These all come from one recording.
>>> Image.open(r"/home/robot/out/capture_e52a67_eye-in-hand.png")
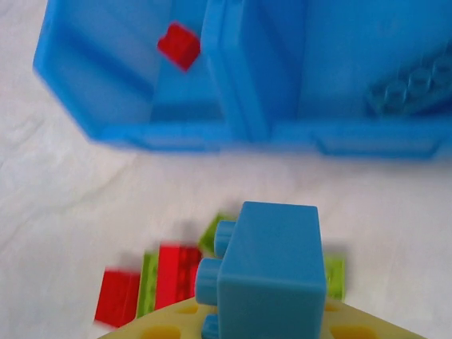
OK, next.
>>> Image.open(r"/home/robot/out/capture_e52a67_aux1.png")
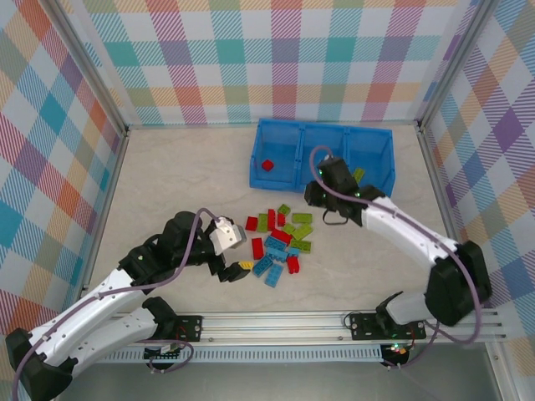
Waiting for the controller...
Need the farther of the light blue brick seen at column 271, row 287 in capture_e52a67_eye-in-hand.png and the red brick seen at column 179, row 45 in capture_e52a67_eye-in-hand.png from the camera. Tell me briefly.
It would be the red brick.
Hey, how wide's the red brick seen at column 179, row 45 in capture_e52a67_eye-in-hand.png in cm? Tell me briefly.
I'd put it at 3.6 centimeters.
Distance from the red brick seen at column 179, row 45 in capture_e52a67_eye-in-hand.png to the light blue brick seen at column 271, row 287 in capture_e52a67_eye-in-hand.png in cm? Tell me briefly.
They're about 29.3 centimeters apart.
